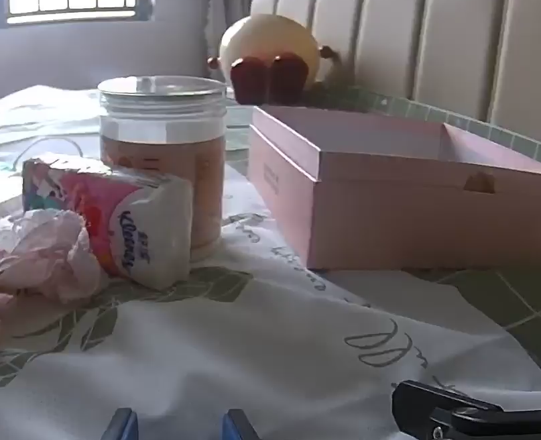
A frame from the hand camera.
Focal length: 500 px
Find the real distance, not the image one, between the spot at pixel (37, 137) and the pink floral wrapper @ (116, 218). I need it in centimetres. 44 centimetres
The cream padded headboard @ (512, 43) — depth (centimetres)? 72 centimetres
Please determine how far apart the white leaf-printed cloth @ (177, 345) and the cream padded headboard @ (512, 43) are. I need it in centimetres. 76 centimetres
Would you say the white leaf-printed cloth @ (177, 345) or the pink floral wrapper @ (116, 218) is farther from the camera? The pink floral wrapper
how far away is the open pink cardboard box @ (411, 191) from the camera in this shot
I need it in centimetres. 28 centimetres
How much farther from the camera is the spot at pixel (69, 37) than the spot at pixel (489, 365) (centimetres)? 178 centimetres
Is the spot at pixel (222, 247) set back farther from the camera than the spot at pixel (444, 81)? (yes/no) No
